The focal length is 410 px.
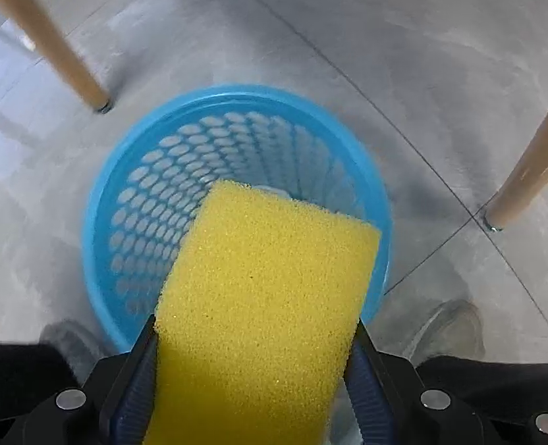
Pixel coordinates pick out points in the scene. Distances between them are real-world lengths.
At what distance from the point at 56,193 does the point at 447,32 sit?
73.3 centimetres

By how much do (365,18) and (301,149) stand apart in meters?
0.37

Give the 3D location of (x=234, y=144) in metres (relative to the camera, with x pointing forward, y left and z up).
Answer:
(0.431, 0.042, 0.084)

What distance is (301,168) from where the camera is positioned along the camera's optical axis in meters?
0.45

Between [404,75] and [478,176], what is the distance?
0.19 m

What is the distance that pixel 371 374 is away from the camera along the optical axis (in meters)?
0.09

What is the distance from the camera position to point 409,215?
1.801 ft

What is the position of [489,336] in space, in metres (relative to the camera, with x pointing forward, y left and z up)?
(0.502, -0.306, -0.160)

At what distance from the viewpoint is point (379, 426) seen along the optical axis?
0.08 m

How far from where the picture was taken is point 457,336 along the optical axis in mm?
473

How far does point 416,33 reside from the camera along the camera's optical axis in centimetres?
59.9

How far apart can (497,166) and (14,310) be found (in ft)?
2.77

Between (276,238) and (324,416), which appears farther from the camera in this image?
(276,238)

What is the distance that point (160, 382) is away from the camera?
10.0 centimetres

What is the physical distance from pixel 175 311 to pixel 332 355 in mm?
44

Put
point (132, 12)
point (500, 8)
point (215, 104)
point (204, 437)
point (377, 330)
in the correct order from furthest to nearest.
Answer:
point (132, 12) → point (500, 8) → point (377, 330) → point (215, 104) → point (204, 437)

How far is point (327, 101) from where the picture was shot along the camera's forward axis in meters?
0.60

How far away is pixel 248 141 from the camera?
1.392 ft

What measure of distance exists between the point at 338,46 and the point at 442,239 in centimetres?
34.5

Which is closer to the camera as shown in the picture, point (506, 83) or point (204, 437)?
point (204, 437)

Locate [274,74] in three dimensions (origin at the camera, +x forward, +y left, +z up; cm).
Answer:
(62.1, -0.3, 23.7)

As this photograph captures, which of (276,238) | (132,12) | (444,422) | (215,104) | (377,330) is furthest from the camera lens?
(132,12)

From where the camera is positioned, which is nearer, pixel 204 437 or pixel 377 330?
pixel 204 437
